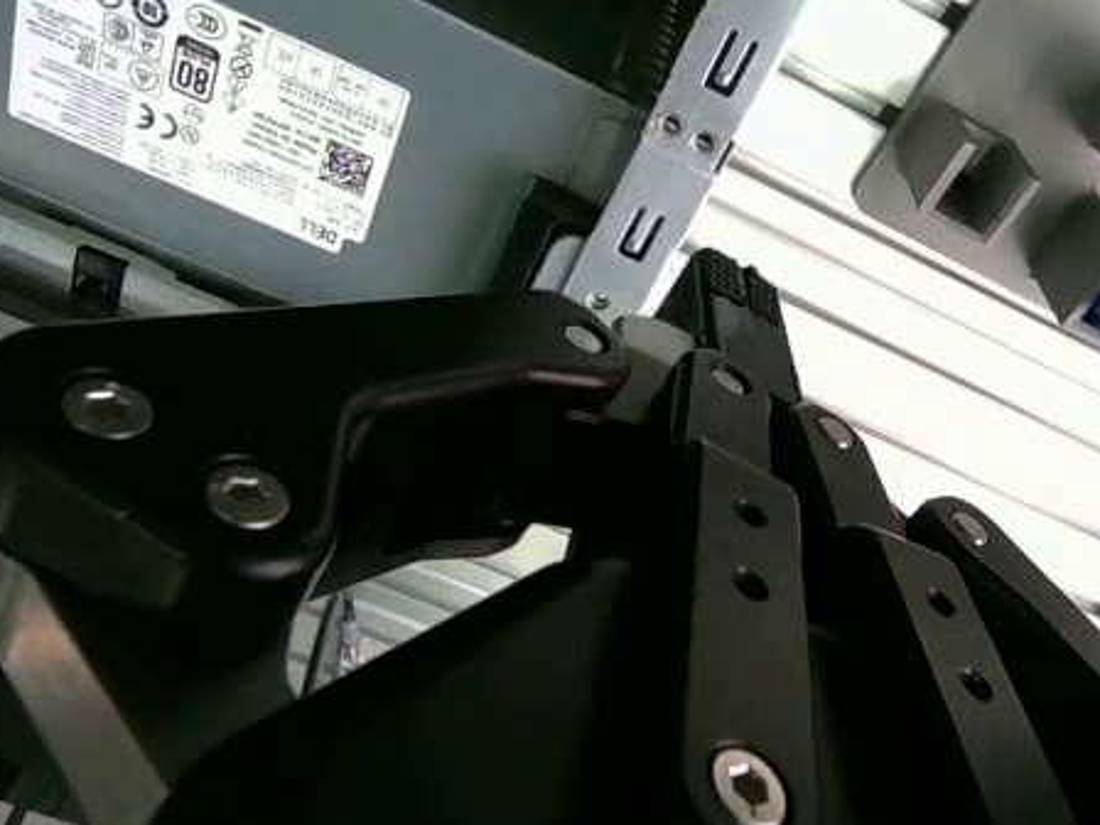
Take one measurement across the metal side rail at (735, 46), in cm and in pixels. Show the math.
Actual size ≈ 1.7 cm
Edge pixels: (692, 24), (778, 68)
Size in the image = √((778 - 692)² + (68 - 24)²) = 97 px
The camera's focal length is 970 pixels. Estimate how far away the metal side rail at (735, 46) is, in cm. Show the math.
Distance = focal length · actual size / size in the image = 970 · 1.7 / 97 = 17.0 cm
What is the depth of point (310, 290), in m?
0.221
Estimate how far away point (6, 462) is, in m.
0.068
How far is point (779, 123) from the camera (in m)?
0.356
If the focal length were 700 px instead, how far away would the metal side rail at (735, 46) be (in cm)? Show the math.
Distance = focal length · actual size / size in the image = 700 · 1.7 / 97 = 12.3 cm
